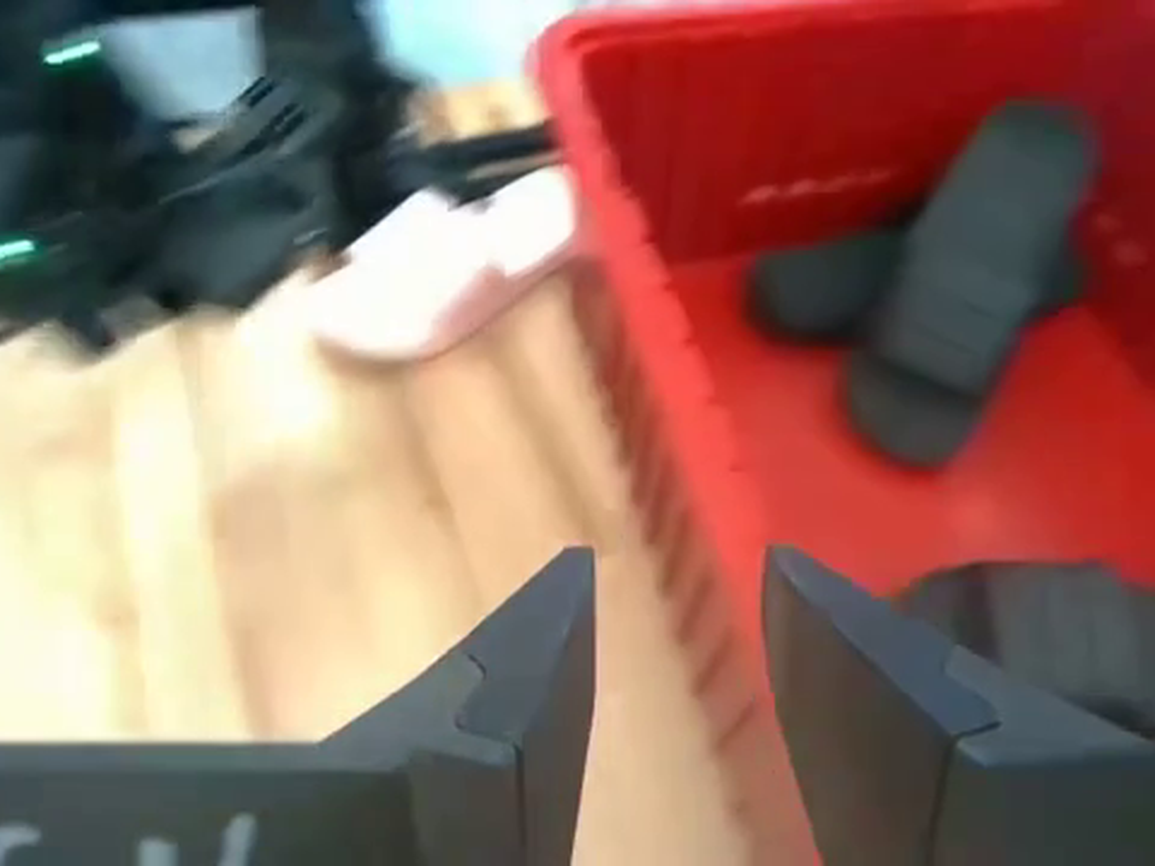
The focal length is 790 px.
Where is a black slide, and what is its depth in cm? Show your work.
Location: (954, 311)
Edges: (887, 452), (1051, 106)
Span in pixels = sqrt((1051 - 887)**2 + (452 - 106)**2) = 383 px
Actual span ~ 24.9 cm
Depth = focal length * actual span / span in pixels = 790 * 24.9 / 383 = 51.4 cm
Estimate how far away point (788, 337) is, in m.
0.575
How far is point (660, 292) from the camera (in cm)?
33.8
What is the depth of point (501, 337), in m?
0.579
